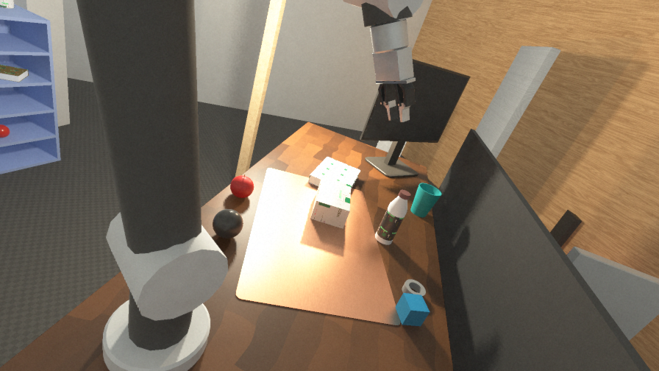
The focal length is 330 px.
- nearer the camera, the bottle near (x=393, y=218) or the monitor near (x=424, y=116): The bottle.
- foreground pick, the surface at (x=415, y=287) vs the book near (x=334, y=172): The surface at (x=415, y=287).
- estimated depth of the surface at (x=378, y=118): 123.7 cm.
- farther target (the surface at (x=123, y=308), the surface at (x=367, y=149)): The surface at (x=367, y=149).
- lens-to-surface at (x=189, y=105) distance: 30.3 cm.
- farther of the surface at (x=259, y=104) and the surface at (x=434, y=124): The surface at (x=259, y=104).
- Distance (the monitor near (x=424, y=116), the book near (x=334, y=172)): 51.6 cm.
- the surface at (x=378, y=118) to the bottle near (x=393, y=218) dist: 49.3 cm.
